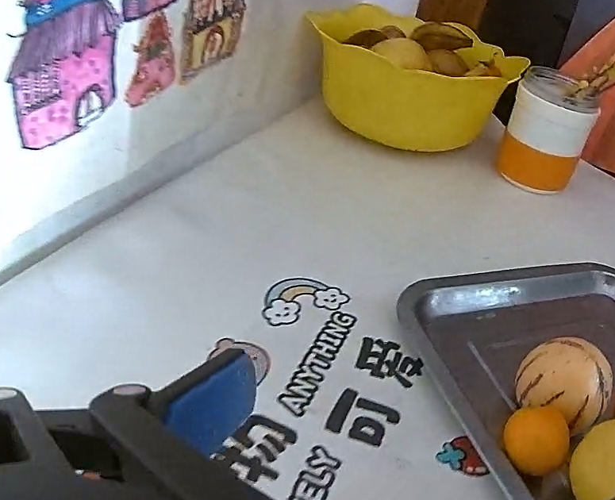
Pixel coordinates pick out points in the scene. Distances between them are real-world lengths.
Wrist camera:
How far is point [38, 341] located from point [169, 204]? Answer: Roughly 15.6 cm.
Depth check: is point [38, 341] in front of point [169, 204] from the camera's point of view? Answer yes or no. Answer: Yes.
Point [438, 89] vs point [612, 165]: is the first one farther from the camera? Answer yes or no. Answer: No.
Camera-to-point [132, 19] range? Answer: Roughly 31.2 cm.
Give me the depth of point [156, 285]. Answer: Roughly 33.7 cm.
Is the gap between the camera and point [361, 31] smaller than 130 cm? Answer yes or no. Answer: Yes.
